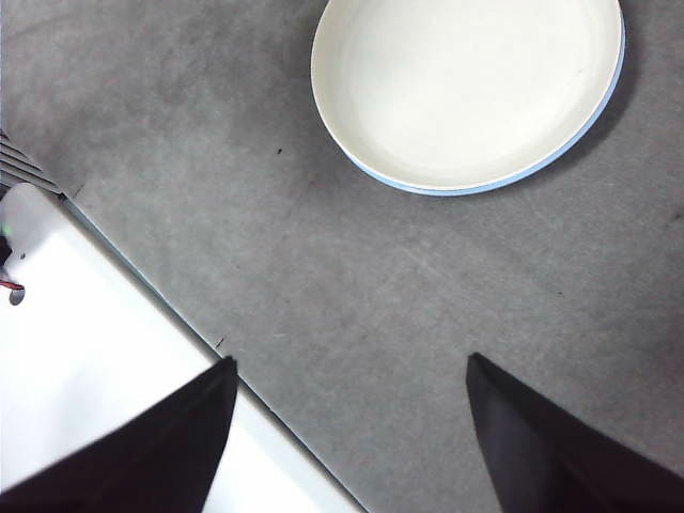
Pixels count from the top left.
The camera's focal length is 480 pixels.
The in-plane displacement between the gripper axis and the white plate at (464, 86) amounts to 80 millimetres right and 60 millimetres up.
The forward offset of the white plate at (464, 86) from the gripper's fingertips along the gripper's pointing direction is 256 millimetres.
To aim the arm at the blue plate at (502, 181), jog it 96 millimetres right and 5 millimetres up.
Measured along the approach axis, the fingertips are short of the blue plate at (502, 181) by 198 millimetres.
